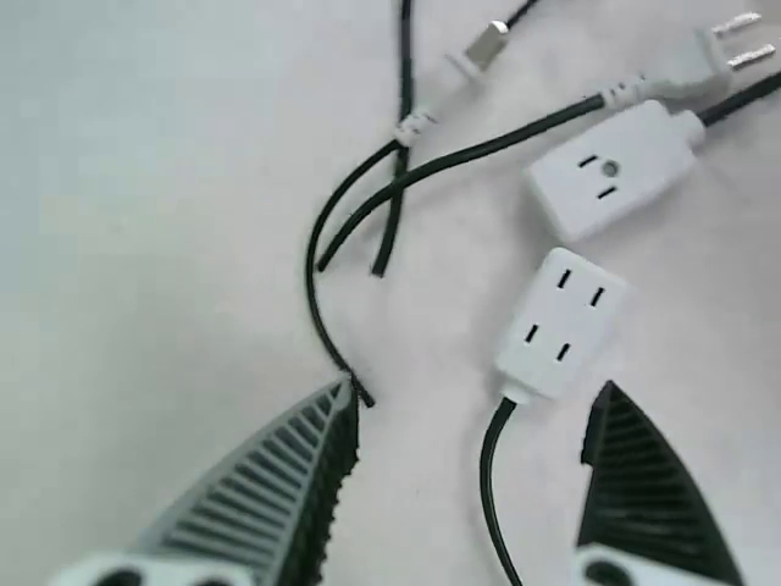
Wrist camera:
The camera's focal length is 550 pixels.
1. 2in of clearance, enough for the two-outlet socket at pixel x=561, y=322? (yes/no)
Yes.
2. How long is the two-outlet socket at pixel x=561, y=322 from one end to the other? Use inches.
1.9in.
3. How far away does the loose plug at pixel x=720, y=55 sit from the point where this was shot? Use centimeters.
17.8cm.
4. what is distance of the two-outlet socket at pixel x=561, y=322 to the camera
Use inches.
7.6in.
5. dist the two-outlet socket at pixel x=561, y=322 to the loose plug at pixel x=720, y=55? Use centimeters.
10.0cm.
